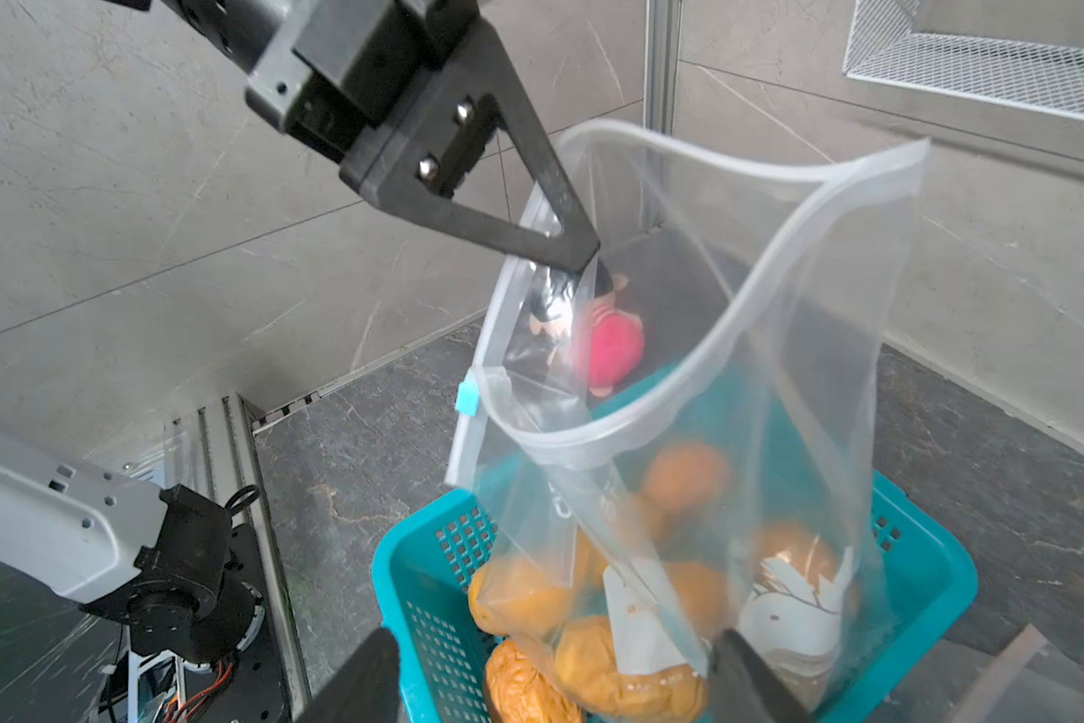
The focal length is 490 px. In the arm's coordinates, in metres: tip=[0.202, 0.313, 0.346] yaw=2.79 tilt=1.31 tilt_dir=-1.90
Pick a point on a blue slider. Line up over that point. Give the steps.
Blue slider: pixel (466, 396)
Spot straight below the gripper: below the image
Error right in the image ≈ -0.042 m
Error up in the image ≈ 0.102 m
Image right, in the arm's axes = (cos(yaw), sin(yaw)) = (cos(2.79), sin(2.79)) = (-0.939, 0.344)
Image up, in the arm's axes = (-sin(yaw), cos(yaw)) = (-0.344, -0.939)
Move = error right × image right + error up × image up = -0.042 × (-0.939, 0.344) + 0.102 × (-0.344, -0.939) = (0.004, -0.110) m
Target = tip + move = (0.202, 0.313) + (0.004, -0.110) = (0.206, 0.203) m
Distance to move = √(0.004² + (-0.110)²) = 0.110 m
Already lined up (within 0.02 m)? 0.110 ≥ 0.02, so no
